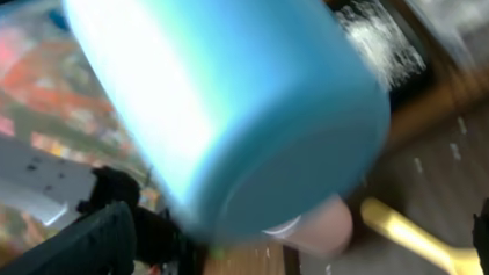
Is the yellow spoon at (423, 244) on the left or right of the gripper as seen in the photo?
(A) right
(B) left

(A)

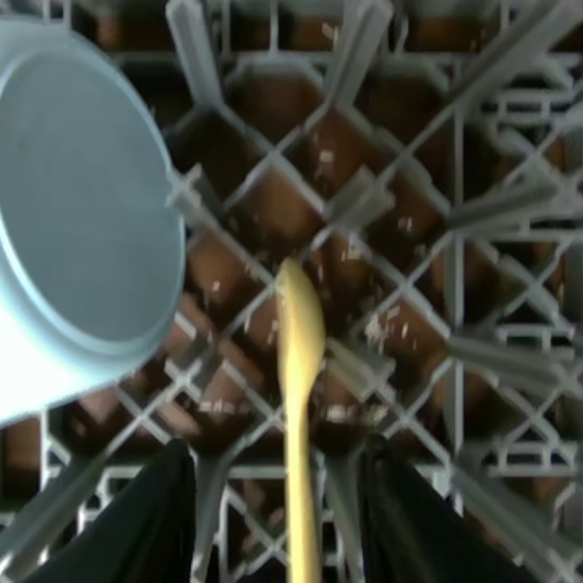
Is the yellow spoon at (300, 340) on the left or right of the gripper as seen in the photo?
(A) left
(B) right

(B)

